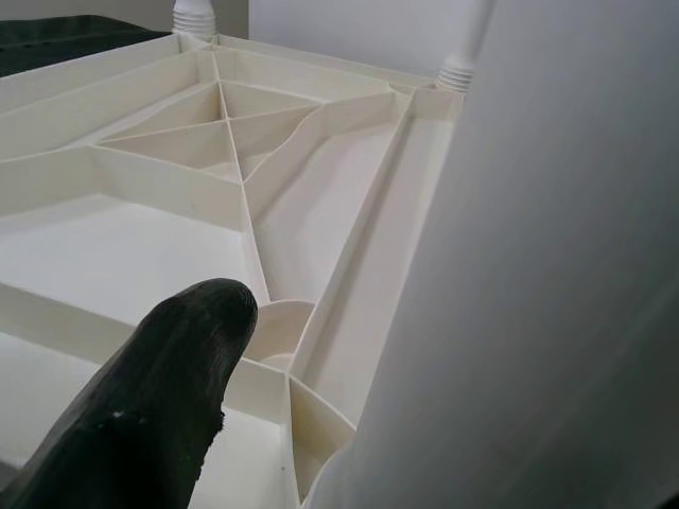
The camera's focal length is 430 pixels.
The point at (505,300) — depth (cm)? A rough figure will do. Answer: 6
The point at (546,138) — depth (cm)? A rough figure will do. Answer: 8
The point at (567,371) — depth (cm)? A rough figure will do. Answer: 6
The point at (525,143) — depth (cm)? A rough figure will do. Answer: 8
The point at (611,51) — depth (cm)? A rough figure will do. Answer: 7
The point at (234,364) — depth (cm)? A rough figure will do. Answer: 8
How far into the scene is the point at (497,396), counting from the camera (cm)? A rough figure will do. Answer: 7
